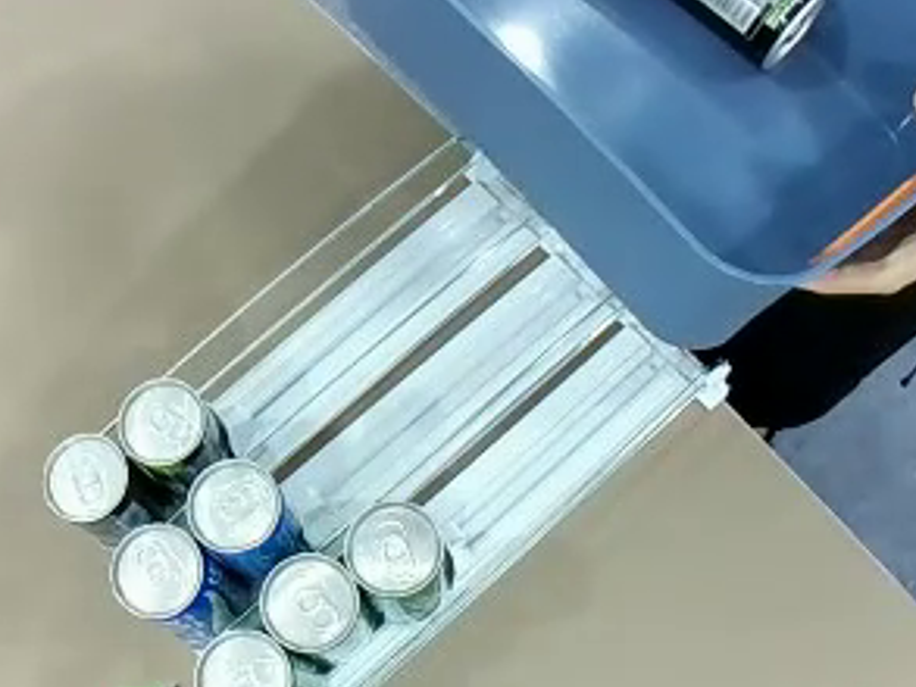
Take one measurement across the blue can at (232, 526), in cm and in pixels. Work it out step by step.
Physical span ≈ 5.2 cm
Edge pixels: (204, 549), (280, 489)
Span in the image = √((280 - 204)² + (549 - 489)²) = 97 px
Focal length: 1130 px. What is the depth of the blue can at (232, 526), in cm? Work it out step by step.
Depth = focal length × physical span / span in the image = 1130 × 5.2 / 97 = 60.6 cm
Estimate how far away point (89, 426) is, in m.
0.755
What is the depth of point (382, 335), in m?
0.766
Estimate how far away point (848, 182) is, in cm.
53.3
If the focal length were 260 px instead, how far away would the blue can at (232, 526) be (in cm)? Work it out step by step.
Depth = focal length × physical span / span in the image = 260 × 5.2 / 97 = 13.9 cm
